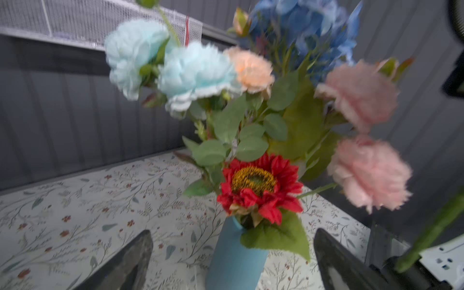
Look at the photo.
whats the distance to the blue vase from the gripper fingers
Report lengths in mm. Roughly is fine. Digits only.
199
Which way should I jog the tool to line it up with the red sunflower, left or right?
right
distance from camera to the large green leaf at (252, 147) (mm)? Roughly is fine. Digits only.
196
If the gripper were to line up with the large green leaf at (252, 147), would it shift left or right?
right
